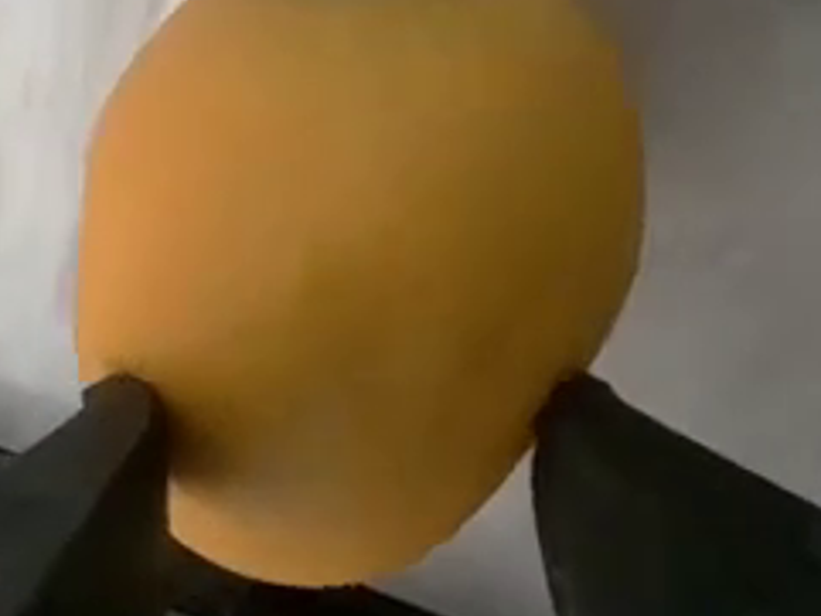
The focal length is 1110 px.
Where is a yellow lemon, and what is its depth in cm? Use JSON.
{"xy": [366, 250], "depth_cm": 9.2}
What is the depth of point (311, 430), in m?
0.096
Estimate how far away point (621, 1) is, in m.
0.134
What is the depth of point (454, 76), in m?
0.094
